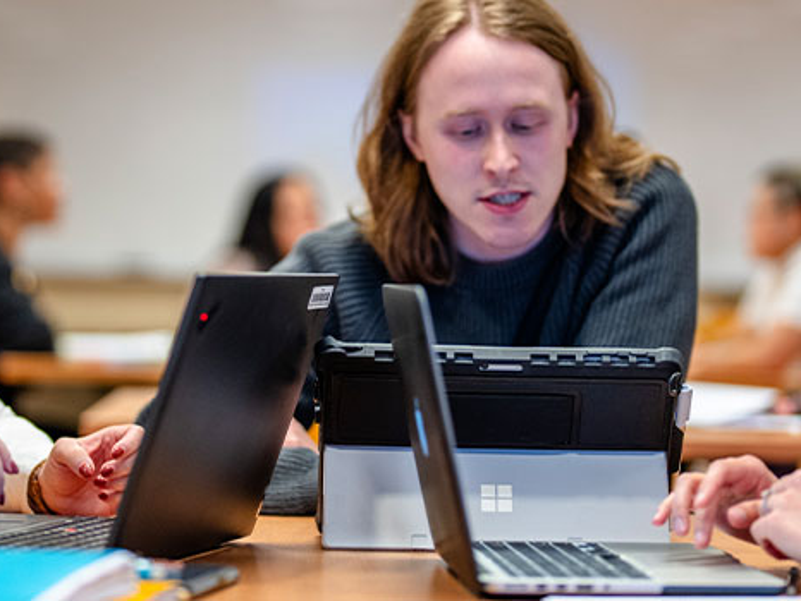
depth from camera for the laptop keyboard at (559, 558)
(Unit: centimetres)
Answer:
Roughly 166.1 centimetres from the viewpoint.
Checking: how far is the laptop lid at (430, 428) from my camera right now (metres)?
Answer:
It's 1.564 metres away.
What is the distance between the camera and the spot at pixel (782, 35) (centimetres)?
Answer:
Its depth is about 659.8 centimetres.
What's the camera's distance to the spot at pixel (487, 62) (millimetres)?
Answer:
Estimated at 2207 millimetres.
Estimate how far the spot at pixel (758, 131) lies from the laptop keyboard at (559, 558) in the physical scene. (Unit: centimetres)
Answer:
Around 511.2 centimetres.
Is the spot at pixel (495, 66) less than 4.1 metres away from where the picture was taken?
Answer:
yep
